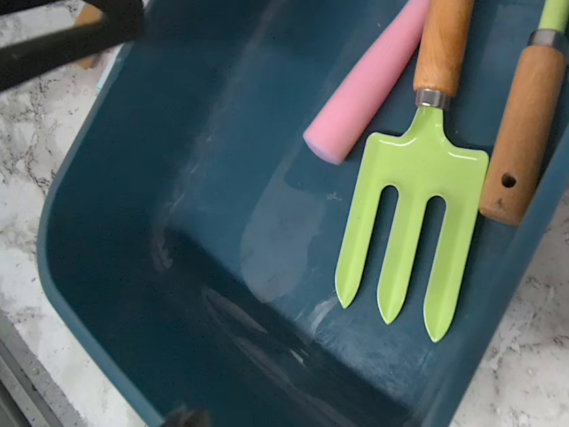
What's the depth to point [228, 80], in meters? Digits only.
0.316
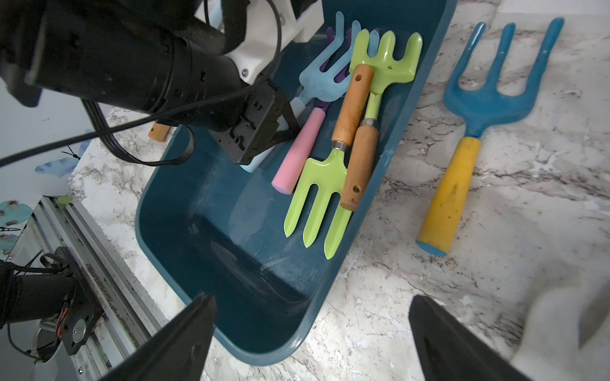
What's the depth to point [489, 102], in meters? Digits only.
0.198
